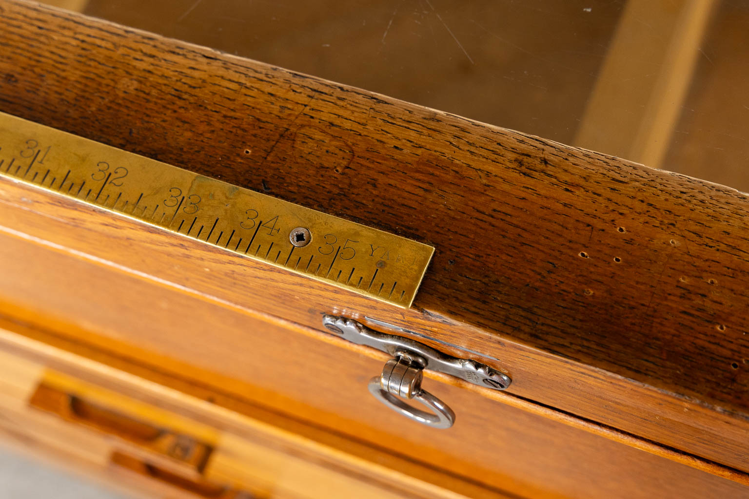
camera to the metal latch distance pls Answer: I'd estimate 25.0 cm.
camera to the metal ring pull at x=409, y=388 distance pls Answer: I'd estimate 24.5 cm.
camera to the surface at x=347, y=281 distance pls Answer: I'd estimate 22.1 cm.
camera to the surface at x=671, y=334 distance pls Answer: I'd estimate 21.5 cm.
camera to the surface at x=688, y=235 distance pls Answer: I'd estimate 22.5 cm.
